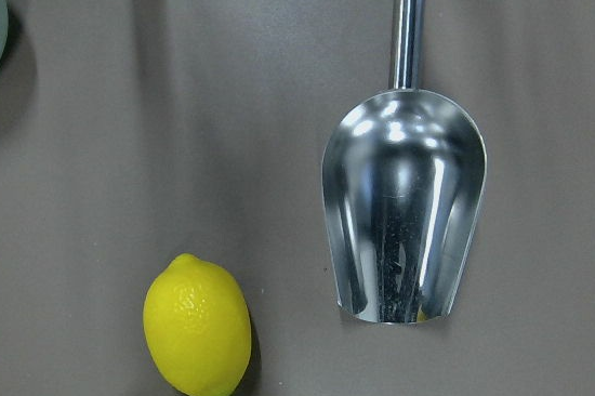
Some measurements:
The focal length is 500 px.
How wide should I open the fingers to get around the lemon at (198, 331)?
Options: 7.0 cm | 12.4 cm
7.0 cm
